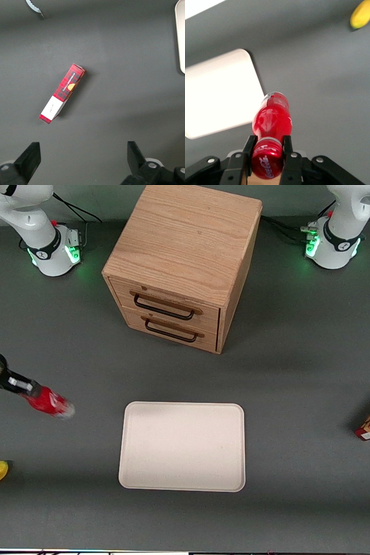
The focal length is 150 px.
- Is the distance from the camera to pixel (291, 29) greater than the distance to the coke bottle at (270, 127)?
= Yes.
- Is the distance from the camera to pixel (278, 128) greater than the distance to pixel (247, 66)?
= No.
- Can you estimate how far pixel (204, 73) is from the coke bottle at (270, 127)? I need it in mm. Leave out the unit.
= 481
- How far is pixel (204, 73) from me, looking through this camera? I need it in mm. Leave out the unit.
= 539
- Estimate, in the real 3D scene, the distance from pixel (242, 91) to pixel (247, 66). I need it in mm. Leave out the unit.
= 93
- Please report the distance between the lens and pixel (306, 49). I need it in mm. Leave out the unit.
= 495
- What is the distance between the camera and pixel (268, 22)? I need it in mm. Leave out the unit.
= 487
